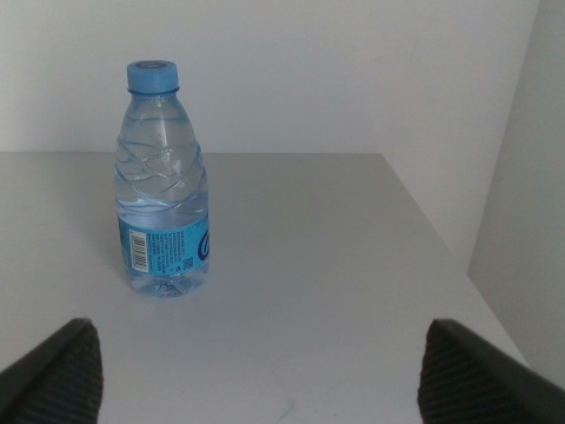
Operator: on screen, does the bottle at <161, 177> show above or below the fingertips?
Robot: above
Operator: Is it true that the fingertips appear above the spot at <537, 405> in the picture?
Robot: yes
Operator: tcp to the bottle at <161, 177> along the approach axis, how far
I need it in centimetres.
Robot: 23.8
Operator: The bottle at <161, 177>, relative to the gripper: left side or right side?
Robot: left
